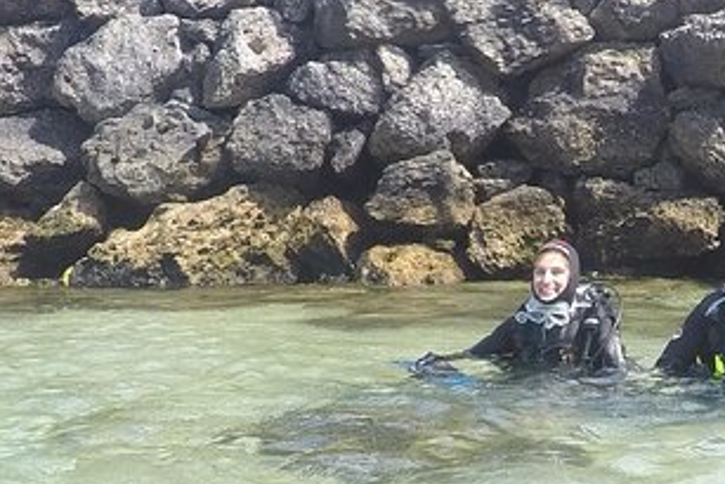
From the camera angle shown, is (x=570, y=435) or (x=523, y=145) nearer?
(x=570, y=435)

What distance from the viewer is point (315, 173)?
16.9 metres

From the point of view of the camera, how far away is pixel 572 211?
53.3 feet

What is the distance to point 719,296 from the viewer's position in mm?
7952

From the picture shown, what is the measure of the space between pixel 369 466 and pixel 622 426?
1.65 meters

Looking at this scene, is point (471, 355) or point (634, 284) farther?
point (634, 284)

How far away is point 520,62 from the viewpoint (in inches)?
648

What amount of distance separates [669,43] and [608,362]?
29.3ft

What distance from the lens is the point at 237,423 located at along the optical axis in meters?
7.27

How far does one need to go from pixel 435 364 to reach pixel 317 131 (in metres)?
8.31

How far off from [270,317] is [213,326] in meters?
0.80

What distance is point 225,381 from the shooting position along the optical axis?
8818 millimetres

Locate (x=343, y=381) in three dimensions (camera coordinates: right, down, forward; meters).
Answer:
(-0.13, 1.03, 8.70)

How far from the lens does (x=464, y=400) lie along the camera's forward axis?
25.2 ft

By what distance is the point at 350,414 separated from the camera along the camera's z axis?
7398 millimetres

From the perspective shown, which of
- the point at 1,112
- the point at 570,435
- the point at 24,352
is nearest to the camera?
the point at 570,435

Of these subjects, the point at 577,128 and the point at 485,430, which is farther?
the point at 577,128

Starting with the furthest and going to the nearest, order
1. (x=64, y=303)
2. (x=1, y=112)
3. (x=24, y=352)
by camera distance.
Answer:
(x=1, y=112) → (x=64, y=303) → (x=24, y=352)

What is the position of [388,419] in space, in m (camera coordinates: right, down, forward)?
(0.16, 1.09, 7.20)

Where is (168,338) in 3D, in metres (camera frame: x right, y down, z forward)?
(-1.76, 0.90, 11.15)

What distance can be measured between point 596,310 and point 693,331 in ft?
2.38

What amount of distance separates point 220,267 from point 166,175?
1.70m

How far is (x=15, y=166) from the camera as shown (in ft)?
58.3
